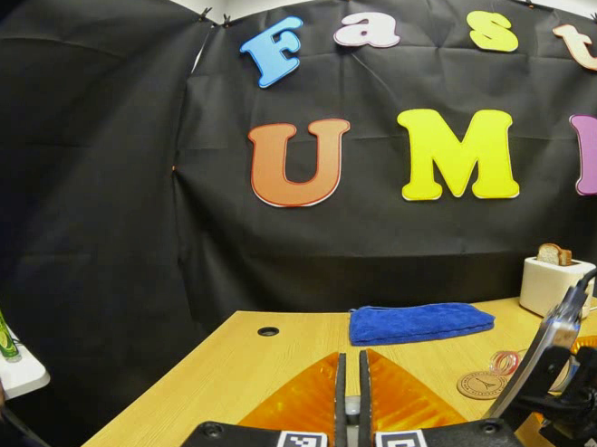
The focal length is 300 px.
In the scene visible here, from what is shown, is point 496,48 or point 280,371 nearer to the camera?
point 280,371

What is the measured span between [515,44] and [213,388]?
136.3cm

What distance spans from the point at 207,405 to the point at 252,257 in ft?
1.663

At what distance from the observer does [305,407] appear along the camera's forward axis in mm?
90

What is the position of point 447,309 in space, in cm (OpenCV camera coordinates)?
(34.5, 23.6, 59.3)

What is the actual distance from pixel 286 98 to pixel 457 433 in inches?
37.42

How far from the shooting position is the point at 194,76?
3.012ft

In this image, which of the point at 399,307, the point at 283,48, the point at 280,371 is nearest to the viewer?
the point at 280,371

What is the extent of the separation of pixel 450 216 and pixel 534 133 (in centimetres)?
40.4

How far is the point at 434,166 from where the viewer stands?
2.255 feet

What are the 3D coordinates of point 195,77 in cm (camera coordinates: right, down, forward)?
(-41.6, -61.4, 91.7)

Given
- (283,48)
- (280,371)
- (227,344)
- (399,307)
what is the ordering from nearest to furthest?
1. (280,371)
2. (227,344)
3. (399,307)
4. (283,48)

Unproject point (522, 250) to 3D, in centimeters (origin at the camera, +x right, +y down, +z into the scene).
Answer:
(59.0, 7.9, 60.1)

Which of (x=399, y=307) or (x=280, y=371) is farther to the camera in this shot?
(x=399, y=307)

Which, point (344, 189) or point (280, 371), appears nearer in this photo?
point (280, 371)

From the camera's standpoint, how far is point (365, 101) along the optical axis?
0.765 meters

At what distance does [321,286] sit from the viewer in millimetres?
758

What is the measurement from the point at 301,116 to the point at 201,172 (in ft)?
1.178

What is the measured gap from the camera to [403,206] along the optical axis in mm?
703

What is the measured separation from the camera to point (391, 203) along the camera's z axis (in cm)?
71.3

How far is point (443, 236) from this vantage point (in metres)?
0.665

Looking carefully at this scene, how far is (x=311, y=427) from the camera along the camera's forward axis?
0.247ft

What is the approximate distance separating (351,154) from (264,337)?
0.574 metres
